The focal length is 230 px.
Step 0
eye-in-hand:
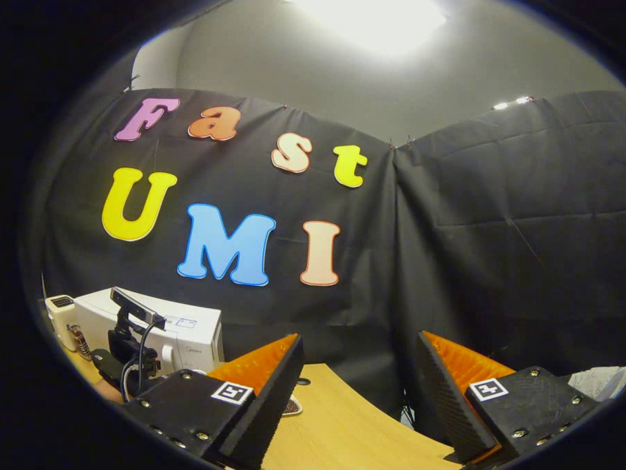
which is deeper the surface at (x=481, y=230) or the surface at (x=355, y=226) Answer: The surface at (x=355, y=226) sits farther back.
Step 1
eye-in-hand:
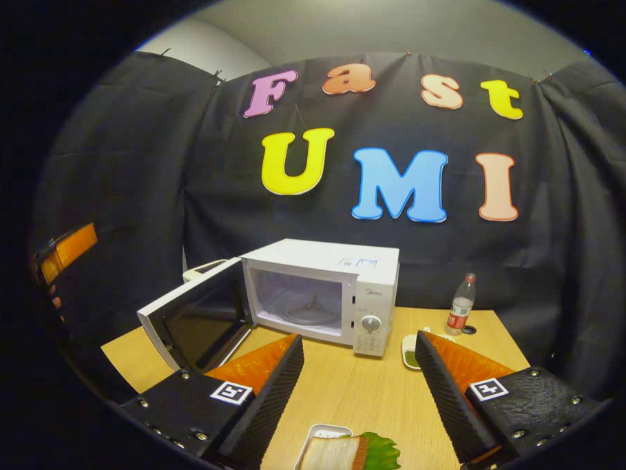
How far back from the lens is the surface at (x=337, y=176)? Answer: Looks like 81.4 cm.
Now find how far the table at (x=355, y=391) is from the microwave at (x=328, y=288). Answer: That's roughly 32.8 cm.
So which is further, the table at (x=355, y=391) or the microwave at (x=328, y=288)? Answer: I think the microwave.
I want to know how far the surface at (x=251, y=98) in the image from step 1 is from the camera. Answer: Its depth is about 90.8 cm.
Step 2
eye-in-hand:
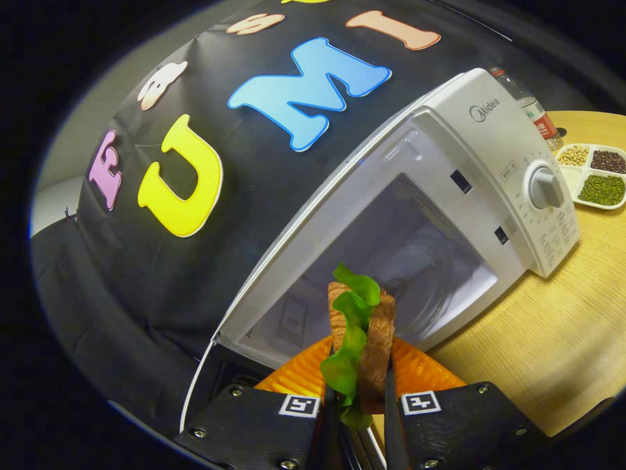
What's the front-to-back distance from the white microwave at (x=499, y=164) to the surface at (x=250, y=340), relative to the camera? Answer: I'd say 12.7 cm.
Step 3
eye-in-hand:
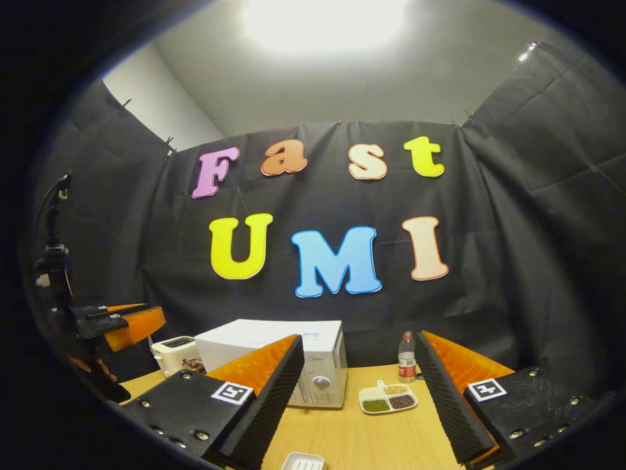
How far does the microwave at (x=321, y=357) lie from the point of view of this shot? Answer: Roughly 44.4 cm.
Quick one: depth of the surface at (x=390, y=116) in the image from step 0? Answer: That's 128.0 cm.
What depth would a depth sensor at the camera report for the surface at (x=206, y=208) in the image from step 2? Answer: It's 52.3 cm away.
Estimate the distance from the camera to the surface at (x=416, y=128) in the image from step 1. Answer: 68.6 cm.
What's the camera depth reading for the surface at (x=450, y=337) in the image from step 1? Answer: Approximately 48.8 cm.
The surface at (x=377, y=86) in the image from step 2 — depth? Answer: 39.8 cm or so.
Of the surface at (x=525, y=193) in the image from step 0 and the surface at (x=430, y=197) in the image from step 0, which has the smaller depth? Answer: That's the surface at (x=525, y=193) in the image from step 0.
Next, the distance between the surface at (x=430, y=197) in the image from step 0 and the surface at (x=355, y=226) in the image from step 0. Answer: ~37.0 cm
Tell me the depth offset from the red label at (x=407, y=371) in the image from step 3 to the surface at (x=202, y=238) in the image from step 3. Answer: The surface at (x=202, y=238) in the image from step 3 sits 48.5 cm further back.
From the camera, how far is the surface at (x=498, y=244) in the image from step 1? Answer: 59.8 cm.
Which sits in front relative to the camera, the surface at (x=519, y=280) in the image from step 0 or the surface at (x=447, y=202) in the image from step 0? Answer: The surface at (x=519, y=280) in the image from step 0 is the nearer one.
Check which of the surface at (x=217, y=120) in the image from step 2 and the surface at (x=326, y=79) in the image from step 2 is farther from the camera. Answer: Looks like the surface at (x=217, y=120) in the image from step 2.
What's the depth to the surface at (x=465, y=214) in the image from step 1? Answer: 65.1 cm, roughly.
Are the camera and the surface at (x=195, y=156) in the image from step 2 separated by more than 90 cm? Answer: no
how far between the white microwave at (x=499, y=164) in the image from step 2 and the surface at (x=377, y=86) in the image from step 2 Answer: Somewhere around 45.4 cm.
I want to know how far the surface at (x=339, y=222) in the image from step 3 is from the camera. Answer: I'd estimate 91.1 cm.
